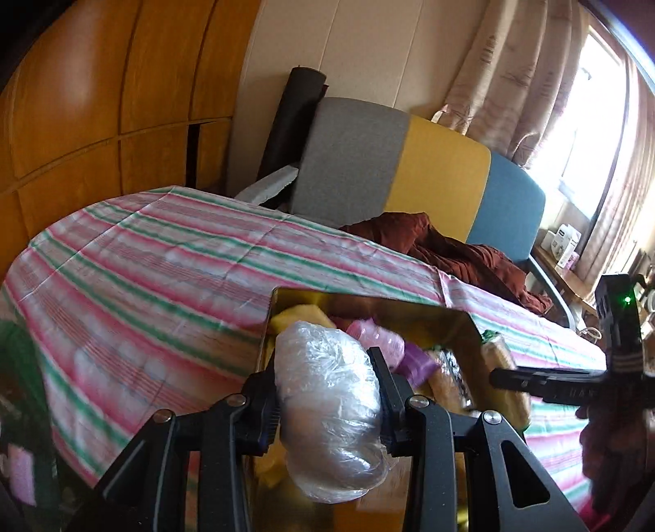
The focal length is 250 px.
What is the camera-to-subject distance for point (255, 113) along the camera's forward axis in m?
1.067

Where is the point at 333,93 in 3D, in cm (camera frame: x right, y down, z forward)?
(3.9, -93.6, 95.9)

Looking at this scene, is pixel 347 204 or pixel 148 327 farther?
pixel 347 204

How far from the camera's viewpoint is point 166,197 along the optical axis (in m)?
0.518

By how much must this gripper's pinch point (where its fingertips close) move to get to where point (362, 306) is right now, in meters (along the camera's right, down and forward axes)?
(0.047, -0.009, 0.186)

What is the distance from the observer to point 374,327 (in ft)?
0.841

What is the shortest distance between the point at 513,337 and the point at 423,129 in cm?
84.0

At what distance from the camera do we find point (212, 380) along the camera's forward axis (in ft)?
0.762

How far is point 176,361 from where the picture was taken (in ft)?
0.768

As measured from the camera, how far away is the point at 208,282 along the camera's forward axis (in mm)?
339

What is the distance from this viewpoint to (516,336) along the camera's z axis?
403mm

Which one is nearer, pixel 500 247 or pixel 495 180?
pixel 495 180

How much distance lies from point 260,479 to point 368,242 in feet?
1.540

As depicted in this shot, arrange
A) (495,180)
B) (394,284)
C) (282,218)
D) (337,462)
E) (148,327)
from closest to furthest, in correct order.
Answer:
(337,462)
(148,327)
(394,284)
(282,218)
(495,180)

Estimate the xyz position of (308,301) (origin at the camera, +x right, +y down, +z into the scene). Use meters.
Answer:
(-0.021, 0.019, 0.303)

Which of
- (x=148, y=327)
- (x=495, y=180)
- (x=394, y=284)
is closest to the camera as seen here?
(x=148, y=327)

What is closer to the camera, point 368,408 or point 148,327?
point 368,408

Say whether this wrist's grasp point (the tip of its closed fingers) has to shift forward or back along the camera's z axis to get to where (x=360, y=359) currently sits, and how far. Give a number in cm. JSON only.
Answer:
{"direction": "back", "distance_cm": 3.2}

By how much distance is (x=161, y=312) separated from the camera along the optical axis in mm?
278

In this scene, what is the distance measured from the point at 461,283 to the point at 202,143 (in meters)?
1.158

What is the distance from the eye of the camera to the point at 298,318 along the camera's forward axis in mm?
275

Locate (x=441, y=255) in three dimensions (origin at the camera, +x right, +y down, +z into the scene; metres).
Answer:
(0.314, -0.083, 0.628)

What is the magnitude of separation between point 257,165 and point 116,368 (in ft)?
4.248

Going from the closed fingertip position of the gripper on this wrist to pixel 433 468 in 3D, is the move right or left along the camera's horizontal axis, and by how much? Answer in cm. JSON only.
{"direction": "right", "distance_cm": 2.7}

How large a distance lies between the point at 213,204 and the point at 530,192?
49.45 inches

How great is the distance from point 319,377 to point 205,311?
0.858ft

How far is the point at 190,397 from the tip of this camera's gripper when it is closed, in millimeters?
175
